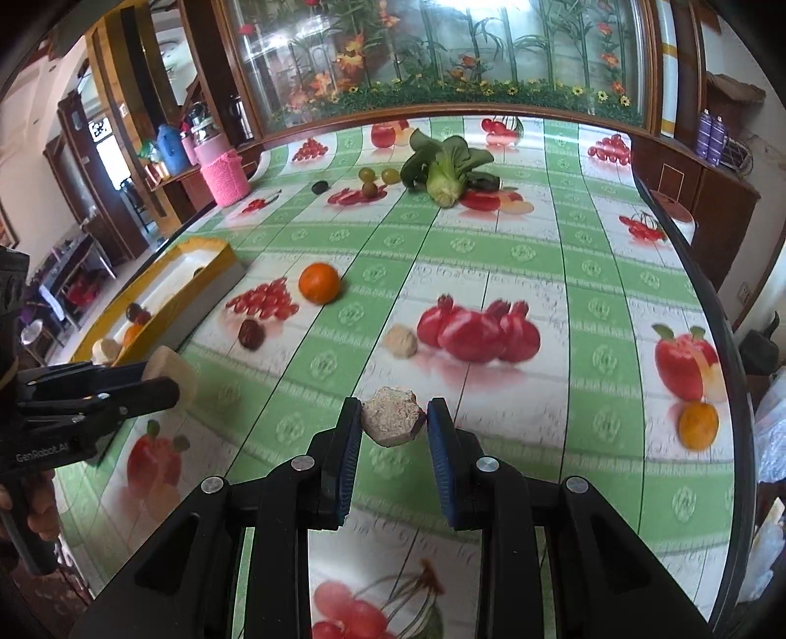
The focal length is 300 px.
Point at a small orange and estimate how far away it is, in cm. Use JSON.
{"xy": [320, 282], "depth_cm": 23.4}
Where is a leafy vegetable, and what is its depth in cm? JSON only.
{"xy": [443, 167], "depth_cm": 31.5}
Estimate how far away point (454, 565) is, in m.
0.112
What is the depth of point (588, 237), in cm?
25.5
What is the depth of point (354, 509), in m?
0.141
